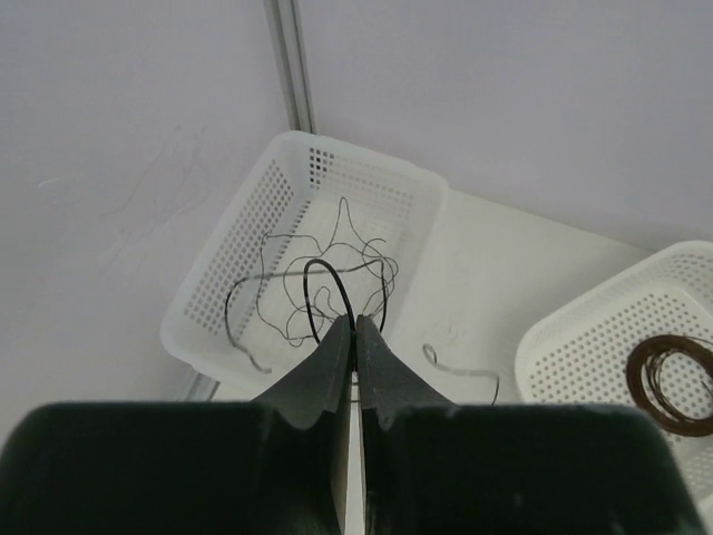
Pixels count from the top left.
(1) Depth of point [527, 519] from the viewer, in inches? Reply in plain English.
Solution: The depth of point [527, 519] is 1.1 inches.
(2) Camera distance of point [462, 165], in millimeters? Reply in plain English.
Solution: Along the camera's viewing axis, point [462, 165] is 645 millimeters out.
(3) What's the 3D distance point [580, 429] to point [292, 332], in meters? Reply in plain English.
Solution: Point [580, 429] and point [292, 332] sit about 0.587 meters from each other.
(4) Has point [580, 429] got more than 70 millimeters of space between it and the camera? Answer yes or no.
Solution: no
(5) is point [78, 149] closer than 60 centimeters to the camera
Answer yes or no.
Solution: yes
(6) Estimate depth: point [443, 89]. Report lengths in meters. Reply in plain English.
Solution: Point [443, 89] appears at a camera distance of 0.534 meters.
